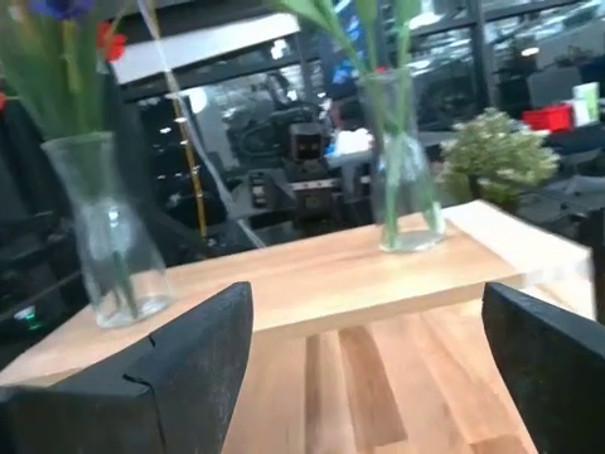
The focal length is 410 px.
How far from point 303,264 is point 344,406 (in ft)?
0.485

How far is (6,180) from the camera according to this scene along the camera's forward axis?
240.5 centimetres

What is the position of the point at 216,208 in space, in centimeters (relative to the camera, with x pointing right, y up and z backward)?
(-76.8, 16.5, -375.4)

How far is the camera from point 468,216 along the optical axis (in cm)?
38.5

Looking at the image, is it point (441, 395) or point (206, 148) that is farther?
point (206, 148)

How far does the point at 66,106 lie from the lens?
0.953 feet

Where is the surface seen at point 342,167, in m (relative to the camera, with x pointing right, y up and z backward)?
(0.059, 0.087, -0.592)

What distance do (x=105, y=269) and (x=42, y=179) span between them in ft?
8.909

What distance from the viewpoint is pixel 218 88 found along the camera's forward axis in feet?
11.548

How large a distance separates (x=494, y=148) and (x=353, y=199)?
0.236 metres

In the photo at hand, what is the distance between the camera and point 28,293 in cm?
84.4

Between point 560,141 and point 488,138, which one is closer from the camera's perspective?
point 488,138

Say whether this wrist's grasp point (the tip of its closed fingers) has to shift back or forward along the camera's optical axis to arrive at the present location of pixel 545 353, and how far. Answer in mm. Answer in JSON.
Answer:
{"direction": "back", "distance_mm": 32}

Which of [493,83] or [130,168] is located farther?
[493,83]

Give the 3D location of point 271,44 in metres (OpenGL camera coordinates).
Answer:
(-0.250, 1.517, -3.420)

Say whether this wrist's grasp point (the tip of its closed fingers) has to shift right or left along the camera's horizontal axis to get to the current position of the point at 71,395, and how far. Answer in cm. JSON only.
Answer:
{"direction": "left", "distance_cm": 4.4}

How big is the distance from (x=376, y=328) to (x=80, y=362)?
34.0 cm

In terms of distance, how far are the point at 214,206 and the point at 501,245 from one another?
3583mm

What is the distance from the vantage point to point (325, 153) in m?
0.625

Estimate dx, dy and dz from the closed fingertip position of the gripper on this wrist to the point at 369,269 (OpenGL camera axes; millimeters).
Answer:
(33, -14, -205)

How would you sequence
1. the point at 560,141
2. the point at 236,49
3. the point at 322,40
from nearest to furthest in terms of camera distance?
the point at 322,40, the point at 560,141, the point at 236,49

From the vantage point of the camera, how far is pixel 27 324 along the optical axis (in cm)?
82.0

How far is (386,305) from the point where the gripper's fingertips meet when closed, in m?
0.150

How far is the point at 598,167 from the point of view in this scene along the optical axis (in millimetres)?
3574

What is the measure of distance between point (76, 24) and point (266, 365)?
1.276ft

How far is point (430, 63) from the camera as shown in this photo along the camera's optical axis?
139.00 inches

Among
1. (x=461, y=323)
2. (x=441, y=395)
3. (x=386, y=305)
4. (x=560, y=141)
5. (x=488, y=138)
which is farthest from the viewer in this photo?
(x=560, y=141)
